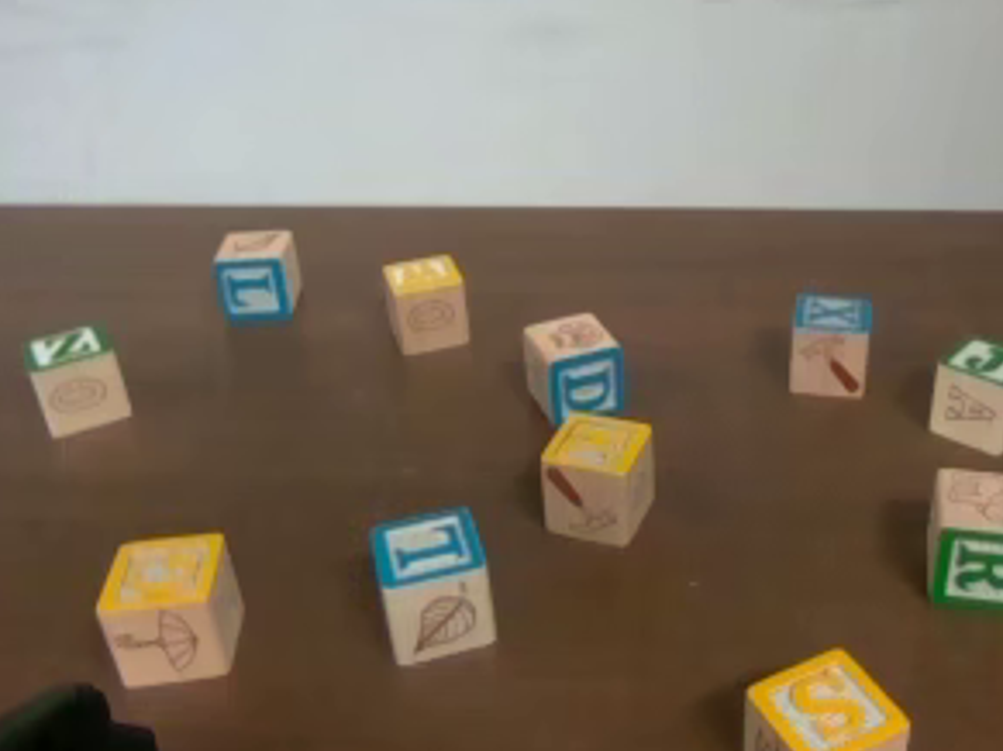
Operator: Which is horizontally closer to the left edge of the image, the W-sided cube @ (x=429, y=559) or the green R-sided cube @ (x=980, y=552)?
Robot: The W-sided cube
Operator: If the photo were flipped horizontally, which side would the green R-sided cube @ (x=980, y=552) be on, left or right?
Robot: Left
